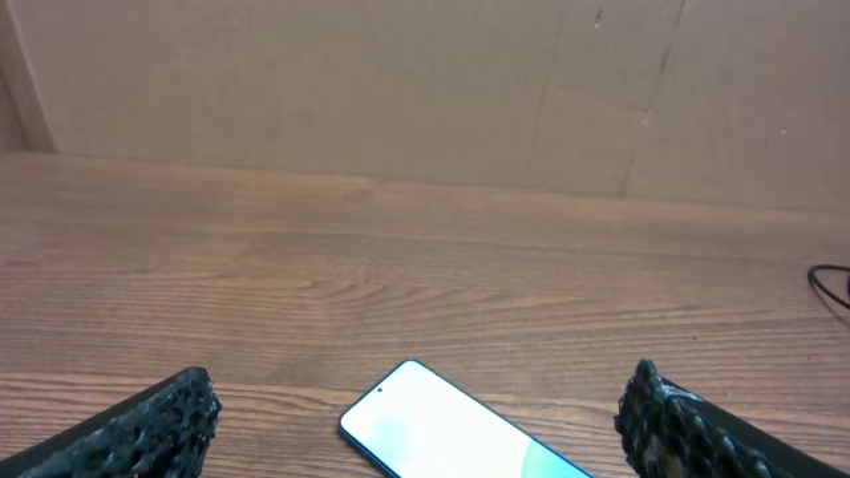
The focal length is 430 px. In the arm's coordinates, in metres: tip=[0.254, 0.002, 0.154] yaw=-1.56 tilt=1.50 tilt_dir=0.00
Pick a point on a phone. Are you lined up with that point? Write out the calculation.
Phone: at (445, 432)
Spot straight below the gripper: below the image
Offset right in the image ≈ 0.028 m
Offset up in the image ≈ 0.104 m
Image right, in the arm's axes = (cos(yaw), sin(yaw)) = (cos(-1.56), sin(-1.56)) = (0.011, -1.000)
Image up, in the arm's axes = (-sin(yaw), cos(yaw)) = (1.000, 0.011)
Move = offset right × image right + offset up × image up = 0.028 × (0.011, -1.000) + 0.104 × (1.000, 0.011) = (0.104, -0.027) m
Target = tip + move = (0.254, 0.002) + (0.104, -0.027) = (0.358, -0.025) m
Distance to move = √(0.104² + (-0.027)²) = 0.107 m
Lined up (within 0.02 m)? 0.107 ≥ 0.02, so no
